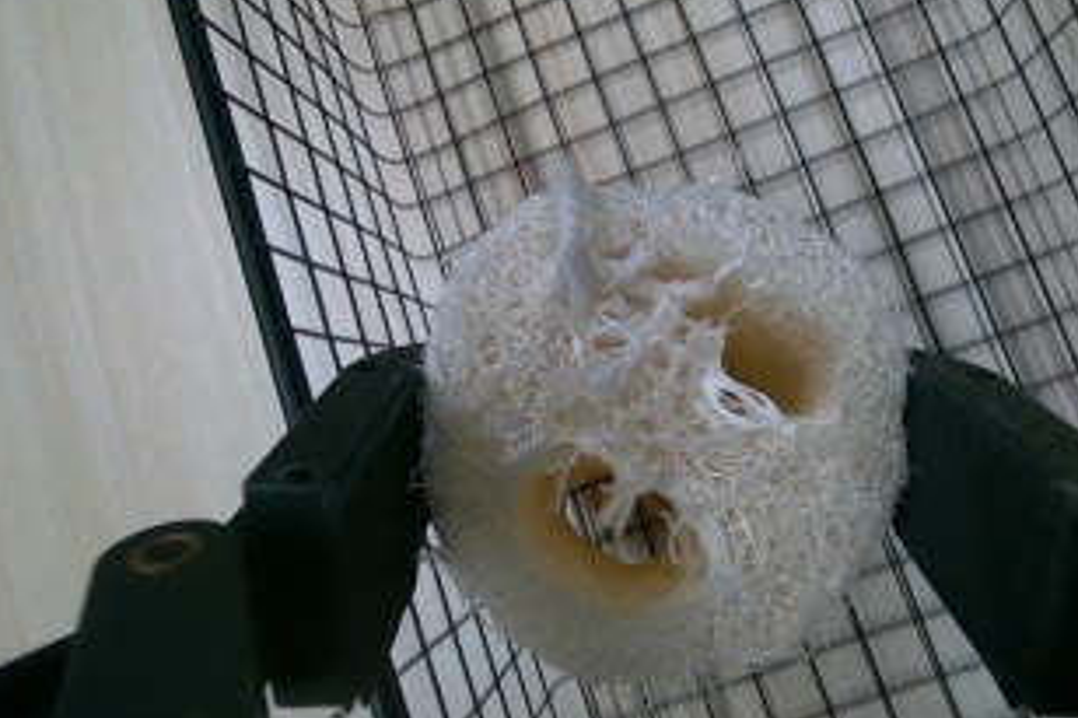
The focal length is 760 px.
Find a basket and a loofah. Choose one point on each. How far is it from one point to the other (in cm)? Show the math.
Basket: at (1016, 96), depth ≈ 17.4 cm
Loofah: at (666, 369), depth ≈ 7.6 cm
Difference across the image ≈ 10.8 cm
Depth difference = 17.4 − 7.6 = 9.8 cm
Distance = √(difference across the image² + depth difference²) = √(10.8² + 9.8²) = 14.6 cm
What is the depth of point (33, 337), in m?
0.208
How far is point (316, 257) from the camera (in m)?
0.198
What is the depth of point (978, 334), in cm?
17.1
